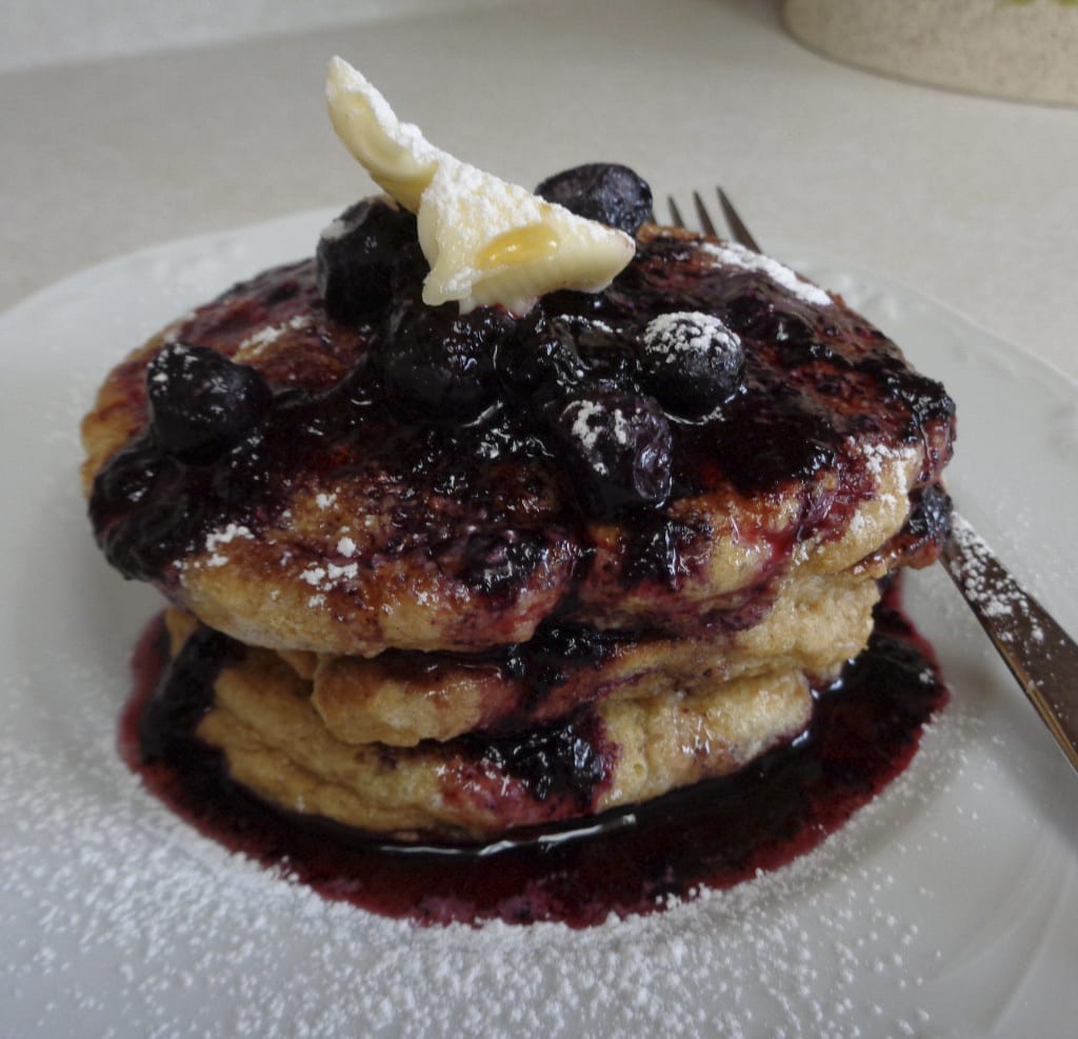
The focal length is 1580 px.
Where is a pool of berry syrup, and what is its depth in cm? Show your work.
Position in the image: (584, 853)
Opposite edges: (171, 807), (907, 762)
Apparent span = √((907 − 171)² + (807 − 762)²) = 737 px
Real span ≈ 10.4 cm
Depth = focal length × real span / apparent span = 1580 × 10.4 / 737 = 22.3 cm
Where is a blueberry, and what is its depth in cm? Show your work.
Position in the image: (442, 359)
Opposite edges: (382, 378), (510, 330)
Apparent span = √((510 − 382)² + (378 − 330)²) = 137 px
Real span ≈ 1.8 cm
Depth = focal length × real span / apparent span = 1580 × 1.8 / 137 = 20.8 cm
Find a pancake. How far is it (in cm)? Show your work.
Position in the image: (503, 484)
Opposite edges: (96, 503), (950, 433)
Apparent span = √((950 − 96)² + (503 − 433)²) = 857 px
Real span ≈ 11.3 cm
Depth = focal length × real span / apparent span = 1580 × 11.3 / 857 = 20.8 cm
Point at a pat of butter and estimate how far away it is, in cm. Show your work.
Position in the image: (473, 212)
Opposite edges: (325, 93), (597, 291)
Apparent span = √((597 − 325)² + (291 − 93)²) = 336 px
Real span ≈ 4.4 cm
Depth = focal length × real span / apparent span = 1580 × 4.4 / 336 = 20.7 cm
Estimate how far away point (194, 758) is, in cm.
23.1
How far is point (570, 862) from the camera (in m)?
0.22
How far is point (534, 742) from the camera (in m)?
0.22
